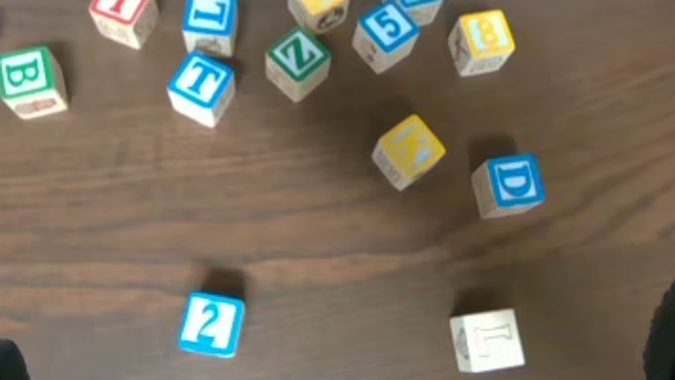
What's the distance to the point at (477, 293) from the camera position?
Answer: Approximately 37.9 cm.
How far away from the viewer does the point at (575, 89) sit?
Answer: Approximately 42.4 cm.
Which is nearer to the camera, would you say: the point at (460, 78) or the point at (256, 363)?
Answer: The point at (256, 363).
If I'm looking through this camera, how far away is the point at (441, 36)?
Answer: Approximately 42.4 cm.
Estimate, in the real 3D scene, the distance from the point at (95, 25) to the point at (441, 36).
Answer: Approximately 23.4 cm.
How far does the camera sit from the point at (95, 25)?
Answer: Approximately 39.8 cm.
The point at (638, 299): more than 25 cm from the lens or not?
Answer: Yes.
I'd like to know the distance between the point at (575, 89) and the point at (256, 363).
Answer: Approximately 27.9 cm.
